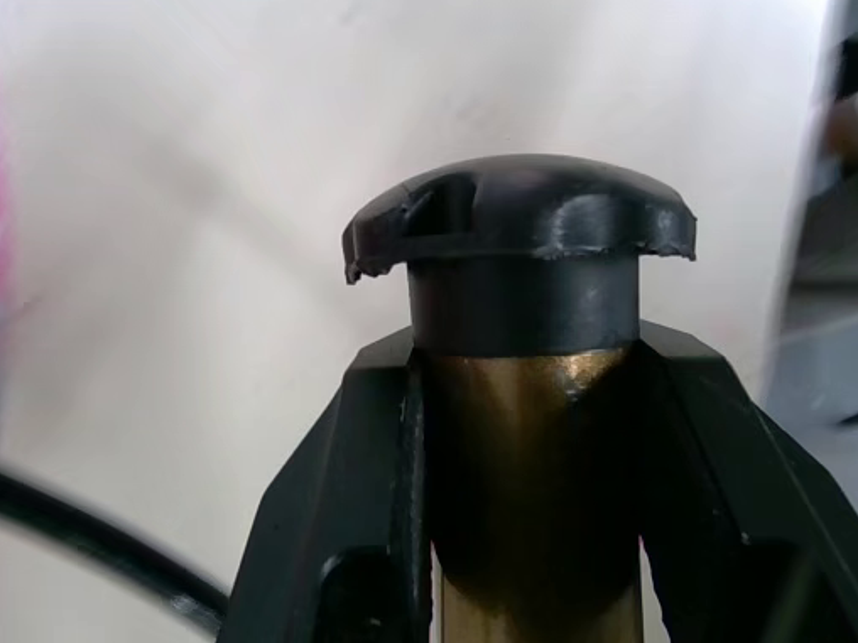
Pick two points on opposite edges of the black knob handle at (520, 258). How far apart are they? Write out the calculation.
Real size ≈ 2.1 cm
Opposite edges: (515, 156), (525, 355)
Apparent size = √((525 − 515)² + (355 − 156)²) = 199 px
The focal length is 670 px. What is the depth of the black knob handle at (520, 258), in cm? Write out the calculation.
Depth = focal length × real size / apparent size = 670 × 2.1 / 199 = 7.1 cm
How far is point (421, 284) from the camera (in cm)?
7.9
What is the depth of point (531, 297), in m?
0.07
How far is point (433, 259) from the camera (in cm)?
7.3
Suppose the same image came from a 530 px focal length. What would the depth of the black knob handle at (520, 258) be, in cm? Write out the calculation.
Depth = focal length × real size / apparent size = 530 × 2.1 / 199 = 5.6 cm
